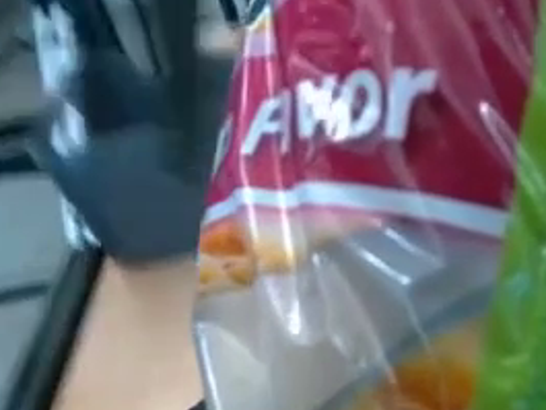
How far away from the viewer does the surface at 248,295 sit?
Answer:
Around 0.075 m.
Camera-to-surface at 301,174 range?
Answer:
Around 0.075 m.
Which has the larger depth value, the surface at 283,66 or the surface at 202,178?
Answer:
The surface at 202,178.
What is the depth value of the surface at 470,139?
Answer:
Around 0.069 m.
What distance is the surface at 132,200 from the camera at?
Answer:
Around 0.365 m.
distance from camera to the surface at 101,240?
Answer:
Around 0.385 m.
